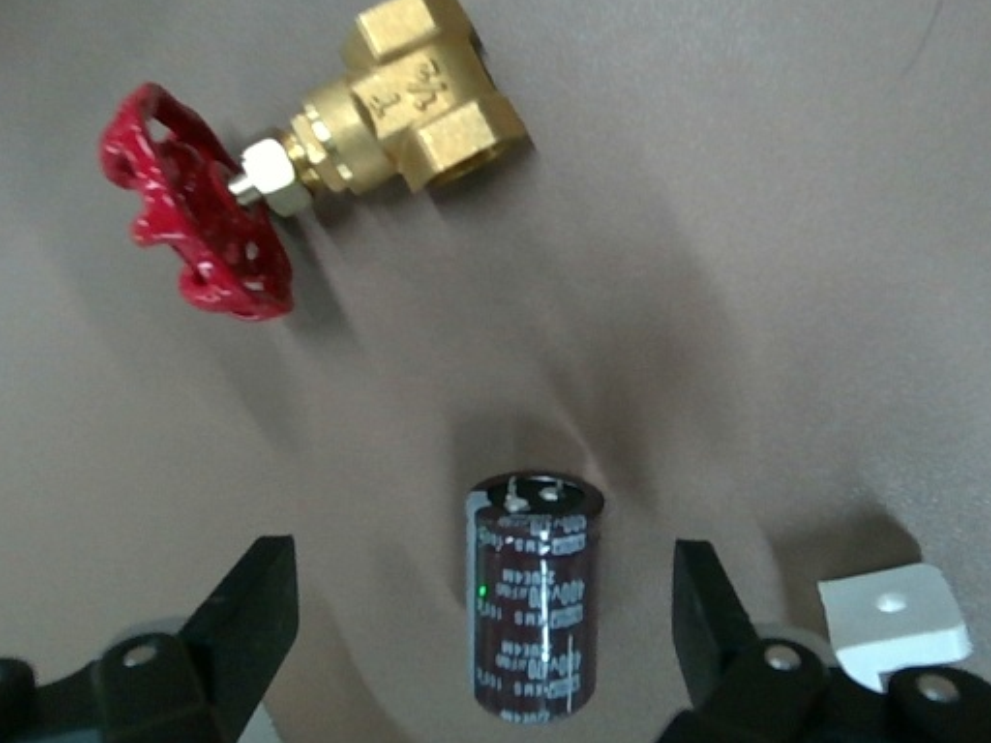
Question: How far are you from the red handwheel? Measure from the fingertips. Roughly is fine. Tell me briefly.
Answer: Estimated at 10 cm.

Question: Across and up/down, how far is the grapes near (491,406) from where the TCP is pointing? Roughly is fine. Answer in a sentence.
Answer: I can't spot any grapes.

